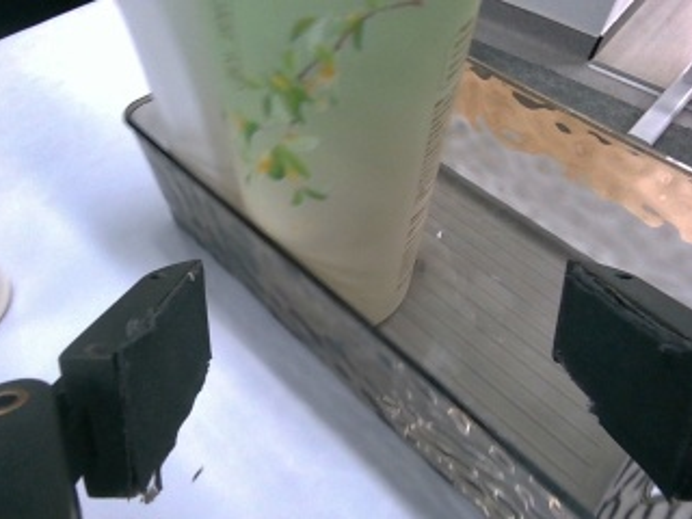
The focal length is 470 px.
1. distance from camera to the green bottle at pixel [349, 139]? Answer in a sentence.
Measured from the camera, the green bottle at pixel [349, 139] is 12.7 cm away.
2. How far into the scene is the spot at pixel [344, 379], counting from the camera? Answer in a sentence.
In camera coordinates, the spot at pixel [344, 379] has a depth of 21.6 cm.
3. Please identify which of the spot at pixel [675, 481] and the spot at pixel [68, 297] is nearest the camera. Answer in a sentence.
Of the spot at pixel [675, 481] and the spot at pixel [68, 297], the shallower in depth is the spot at pixel [675, 481].
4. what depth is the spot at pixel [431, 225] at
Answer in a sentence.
The estimated depth of the spot at pixel [431, 225] from the camera is 27.6 cm.
